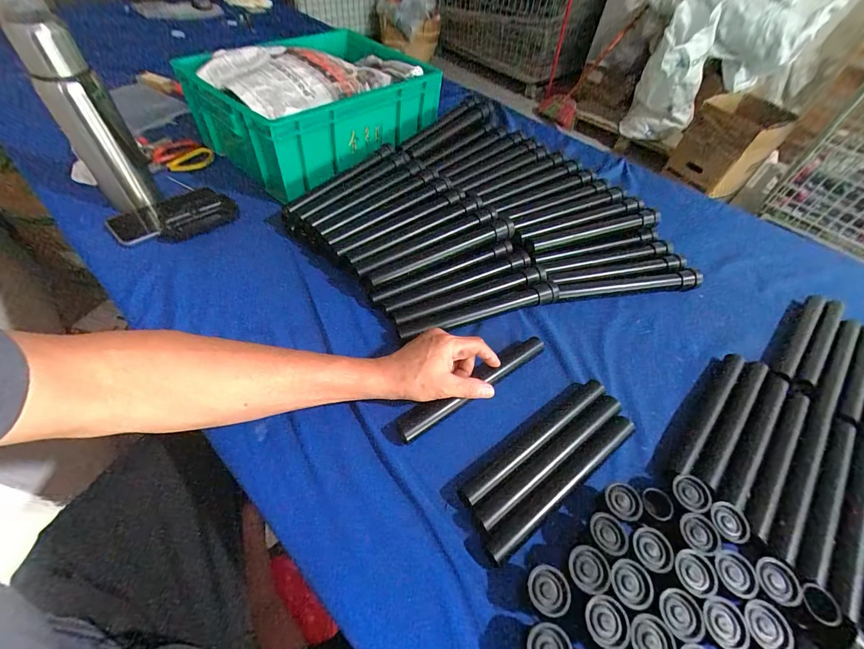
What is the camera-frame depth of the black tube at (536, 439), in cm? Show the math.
Edges: (462, 494), (595, 380)
Actual size across the view ~ 19.7 cm
Size in pixels = sqrt((595 - 462)**2 + (494 - 380)**2) = 175 px
Focal length ~ 370 px
Distance from the camera = focal length * actual size / size in pixels = 370 * 19.7 / 175 = 41.7 cm
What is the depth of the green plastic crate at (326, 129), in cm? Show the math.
Edges: (194, 123), (442, 78)
Actual size across the view ~ 47.9 cm
Size in pixels = sqrt((442 - 194)**2 + (123 - 78)**2) = 252 px
Distance from the camera = focal length * actual size / size in pixels = 370 * 47.9 / 252 = 70.3 cm
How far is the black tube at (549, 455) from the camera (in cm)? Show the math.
Edges: (479, 521), (613, 397)
Actual size across the view ~ 20.1 cm
Size in pixels = sqrt((613 - 479)**2 + (521 - 397)**2) = 183 px
Distance from the camera = focal length * actual size / size in pixels = 370 * 20.1 / 183 = 40.6 cm
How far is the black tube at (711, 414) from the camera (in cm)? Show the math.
Edges: (737, 354), (675, 474)
Actual size across the view ~ 16.4 cm
Size in pixels = sqrt((737 - 675)**2 + (474 - 354)**2) = 135 px
Distance from the camera = focal length * actual size / size in pixels = 370 * 16.4 / 135 = 44.9 cm
